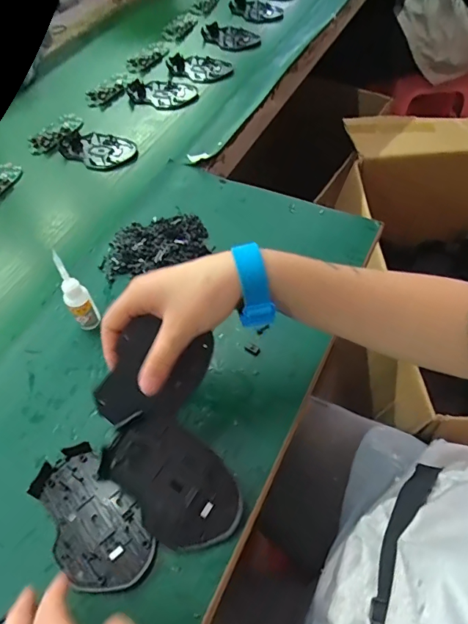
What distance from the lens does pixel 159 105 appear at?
28.51 inches

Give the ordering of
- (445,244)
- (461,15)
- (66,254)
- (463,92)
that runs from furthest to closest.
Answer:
(463,92) > (461,15) > (445,244) > (66,254)

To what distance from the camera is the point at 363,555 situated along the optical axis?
0.358 meters

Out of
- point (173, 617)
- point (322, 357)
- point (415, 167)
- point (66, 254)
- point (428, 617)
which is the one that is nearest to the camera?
point (428, 617)

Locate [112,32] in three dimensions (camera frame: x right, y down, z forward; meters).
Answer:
(-0.289, -0.664, 1.056)

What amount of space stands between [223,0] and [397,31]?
0.487 metres

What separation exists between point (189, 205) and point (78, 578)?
412 millimetres

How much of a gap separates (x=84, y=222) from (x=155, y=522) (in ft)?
1.245

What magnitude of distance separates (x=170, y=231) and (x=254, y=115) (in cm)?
31.0

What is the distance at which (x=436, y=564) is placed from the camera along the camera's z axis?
0.955 feet

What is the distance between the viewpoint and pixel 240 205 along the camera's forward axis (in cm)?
55.9

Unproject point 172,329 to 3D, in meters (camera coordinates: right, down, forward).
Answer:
(-0.046, 0.013, 0.331)

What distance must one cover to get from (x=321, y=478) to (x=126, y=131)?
57.9 centimetres

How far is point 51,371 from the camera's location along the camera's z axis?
1.422ft

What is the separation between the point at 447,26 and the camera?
1.137m

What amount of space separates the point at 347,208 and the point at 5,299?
0.620 metres

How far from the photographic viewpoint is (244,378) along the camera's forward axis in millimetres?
425

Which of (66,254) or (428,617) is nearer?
(428,617)

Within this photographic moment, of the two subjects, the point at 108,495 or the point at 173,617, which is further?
the point at 108,495

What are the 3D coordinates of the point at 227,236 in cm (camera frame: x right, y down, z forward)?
(-0.8, -9.0, 52.8)

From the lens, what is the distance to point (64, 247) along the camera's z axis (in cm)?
53.5

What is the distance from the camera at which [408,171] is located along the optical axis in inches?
32.52

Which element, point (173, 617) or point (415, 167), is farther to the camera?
point (415, 167)
